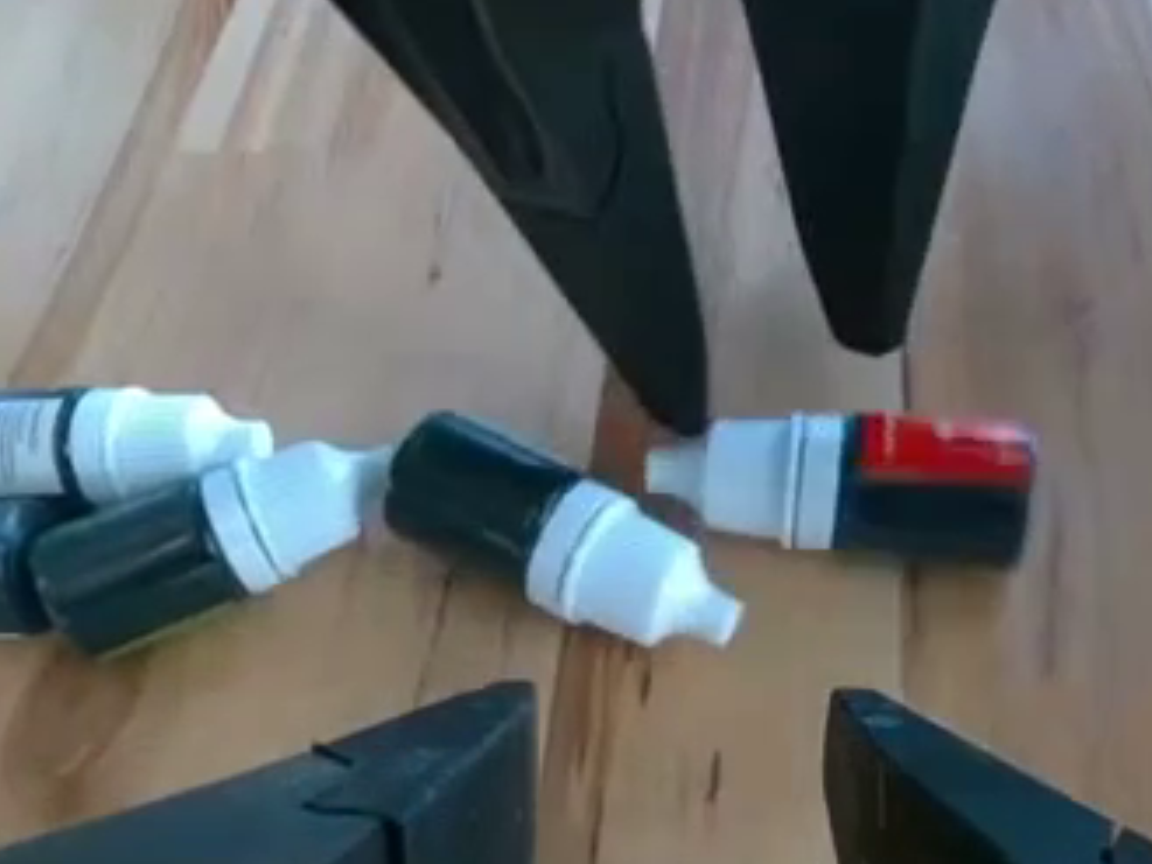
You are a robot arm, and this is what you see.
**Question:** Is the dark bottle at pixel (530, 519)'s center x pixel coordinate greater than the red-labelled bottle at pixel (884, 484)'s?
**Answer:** No

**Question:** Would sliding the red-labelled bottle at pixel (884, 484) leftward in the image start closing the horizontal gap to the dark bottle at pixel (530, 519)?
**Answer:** Yes

